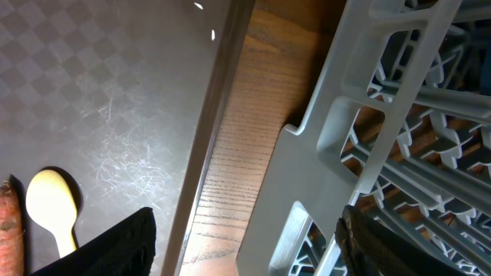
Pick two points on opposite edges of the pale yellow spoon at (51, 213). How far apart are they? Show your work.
Real span ≈ 3.3 cm
Opposite edges: (36, 222), (73, 203)
Span in pixels = √((73 − 36)² + (222 − 203)²) = 42 px
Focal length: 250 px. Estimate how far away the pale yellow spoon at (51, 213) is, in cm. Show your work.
Distance from the camera = focal length × real span ÷ span in pixels = 250 × 3.3 ÷ 42 = 19.6 cm
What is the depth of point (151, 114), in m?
0.186
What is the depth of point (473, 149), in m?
0.230
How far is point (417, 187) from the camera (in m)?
0.145
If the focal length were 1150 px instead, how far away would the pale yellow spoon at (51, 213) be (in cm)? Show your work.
Distance from the camera = focal length × real span ÷ span in pixels = 1150 × 3.3 ÷ 42 = 90.4 cm
